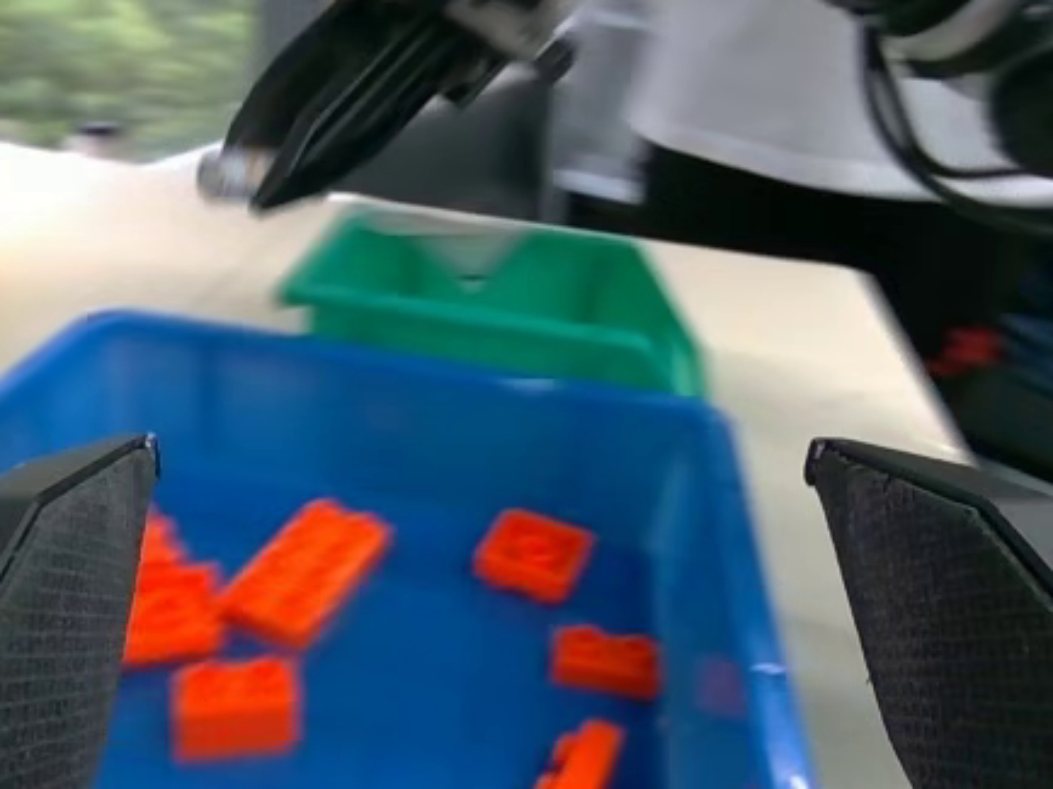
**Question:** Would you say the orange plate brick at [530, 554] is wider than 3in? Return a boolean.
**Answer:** false

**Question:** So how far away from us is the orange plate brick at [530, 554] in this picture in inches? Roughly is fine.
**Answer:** 13in

